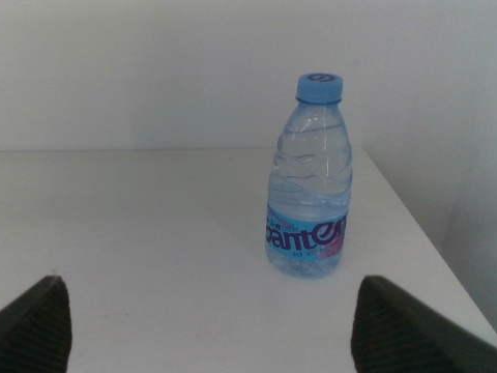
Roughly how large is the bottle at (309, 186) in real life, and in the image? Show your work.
Actual size ≈ 16.5 cm
Opposite edges: (300, 276), (321, 74)
Size in pixels = √((321 - 300)² + (276 - 74)²) = 203 px
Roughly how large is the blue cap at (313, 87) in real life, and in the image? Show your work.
Actual size ≈ 3.1 cm
Opposite edges: (297, 86), (341, 90)
Size in pixels = √((341 - 297)² + (90 - 86)²) = 44 px
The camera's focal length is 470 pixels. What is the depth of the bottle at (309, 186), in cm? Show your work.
Distance from the camera = focal length × actual size / size in pixels = 470 × 16.5 / 203 = 38.2 cm
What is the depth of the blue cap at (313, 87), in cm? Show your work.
Distance from the camera = focal length × actual size / size in pixels = 470 × 3.1 / 44 = 33.1 cm
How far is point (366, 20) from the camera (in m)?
0.558
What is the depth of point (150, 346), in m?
0.336
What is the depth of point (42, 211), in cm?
50.8
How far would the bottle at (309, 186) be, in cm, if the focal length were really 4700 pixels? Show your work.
Distance from the camera = focal length × actual size / size in pixels = 4700 × 16.5 / 203 = 382.0 cm
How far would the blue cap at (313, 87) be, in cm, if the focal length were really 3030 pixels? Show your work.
Distance from the camera = focal length × actual size / size in pixels = 3030 × 3.1 / 44 = 213.5 cm
